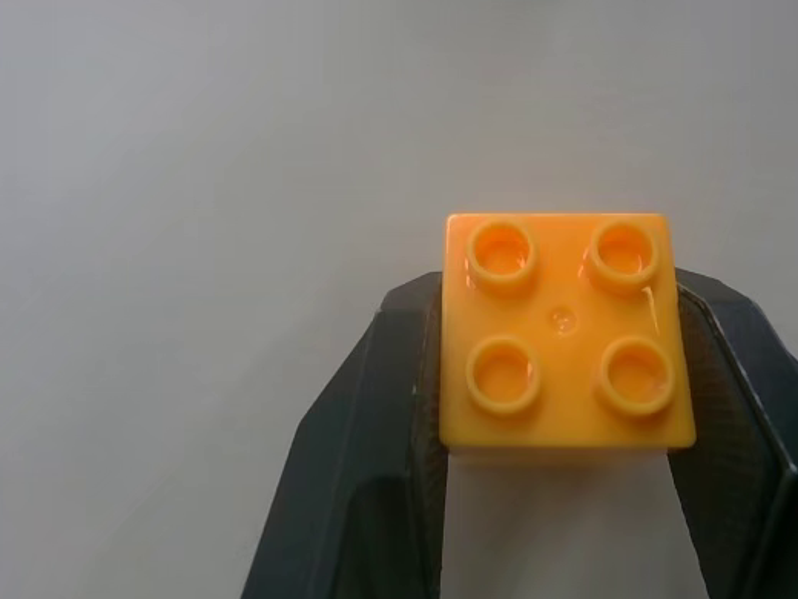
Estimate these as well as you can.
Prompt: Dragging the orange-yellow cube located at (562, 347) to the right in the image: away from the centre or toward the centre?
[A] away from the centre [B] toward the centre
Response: [A] away from the centre

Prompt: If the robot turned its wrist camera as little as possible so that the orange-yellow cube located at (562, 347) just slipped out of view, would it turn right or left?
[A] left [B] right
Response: [A] left

